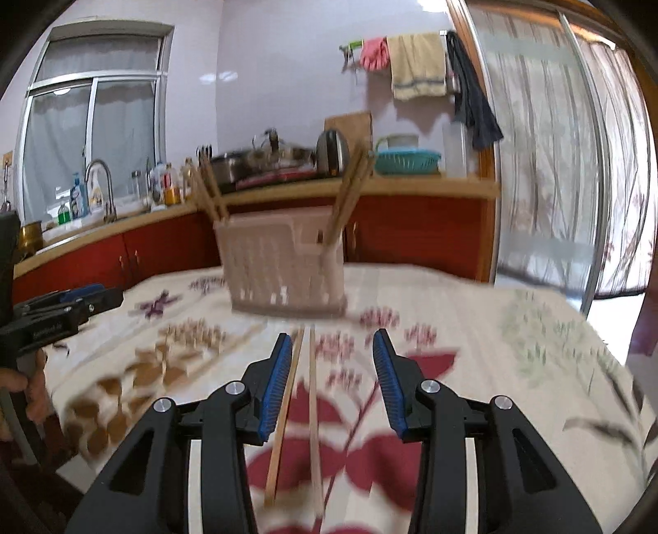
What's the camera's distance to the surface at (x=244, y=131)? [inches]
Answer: Looks like 55.3 inches.
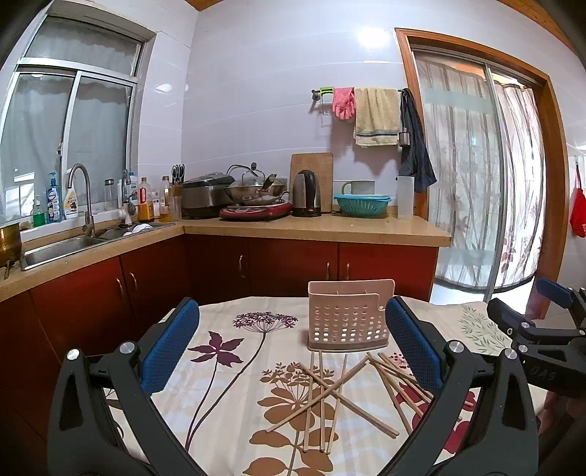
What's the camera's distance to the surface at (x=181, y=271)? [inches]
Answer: Looks like 38.6 inches.
